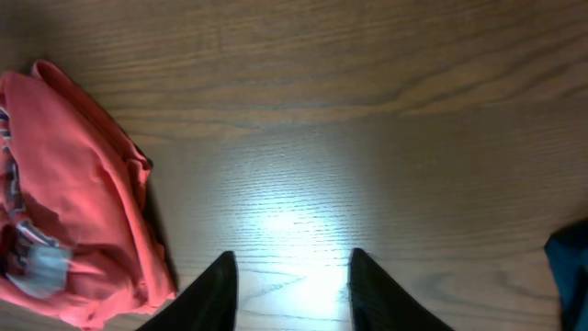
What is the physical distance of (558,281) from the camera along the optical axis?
0.31m

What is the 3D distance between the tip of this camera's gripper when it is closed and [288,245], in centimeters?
26.4

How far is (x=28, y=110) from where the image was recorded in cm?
31.1

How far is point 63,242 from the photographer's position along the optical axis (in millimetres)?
309

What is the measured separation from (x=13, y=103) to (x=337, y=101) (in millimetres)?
336

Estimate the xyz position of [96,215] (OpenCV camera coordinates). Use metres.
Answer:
(-0.213, 0.056, 0.324)

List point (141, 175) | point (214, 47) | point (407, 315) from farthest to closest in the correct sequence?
point (141, 175) → point (214, 47) → point (407, 315)

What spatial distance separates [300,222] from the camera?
34.1 centimetres

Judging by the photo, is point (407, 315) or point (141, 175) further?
point (141, 175)

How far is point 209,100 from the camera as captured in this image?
0.32 metres

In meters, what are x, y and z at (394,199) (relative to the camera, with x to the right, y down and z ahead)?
(0.110, 0.037, 0.318)

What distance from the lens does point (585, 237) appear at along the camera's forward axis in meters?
0.29

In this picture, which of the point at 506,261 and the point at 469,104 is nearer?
the point at 469,104

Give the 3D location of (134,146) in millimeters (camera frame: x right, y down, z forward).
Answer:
(-181, -20, 343)

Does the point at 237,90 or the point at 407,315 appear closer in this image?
the point at 407,315

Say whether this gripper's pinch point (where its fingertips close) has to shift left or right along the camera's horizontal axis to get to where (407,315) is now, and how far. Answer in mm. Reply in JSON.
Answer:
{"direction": "right", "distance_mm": 23}

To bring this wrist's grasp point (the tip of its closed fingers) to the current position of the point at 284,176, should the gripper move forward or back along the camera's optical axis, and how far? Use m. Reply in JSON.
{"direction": "forward", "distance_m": 0.234}

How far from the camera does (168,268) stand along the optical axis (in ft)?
1.26

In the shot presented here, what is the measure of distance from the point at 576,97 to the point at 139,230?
45.7 cm

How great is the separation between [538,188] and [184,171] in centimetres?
37.4

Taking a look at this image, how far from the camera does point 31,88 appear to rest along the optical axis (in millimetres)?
312

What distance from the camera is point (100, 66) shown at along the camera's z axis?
1.066ft

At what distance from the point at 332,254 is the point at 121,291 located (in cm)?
23.9

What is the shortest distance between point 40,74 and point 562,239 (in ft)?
1.90

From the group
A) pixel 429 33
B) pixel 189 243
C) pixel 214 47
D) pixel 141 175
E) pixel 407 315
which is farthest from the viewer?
pixel 189 243

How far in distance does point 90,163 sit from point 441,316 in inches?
17.12

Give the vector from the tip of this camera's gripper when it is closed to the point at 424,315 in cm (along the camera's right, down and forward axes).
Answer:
(2.6, -0.6, -3.8)
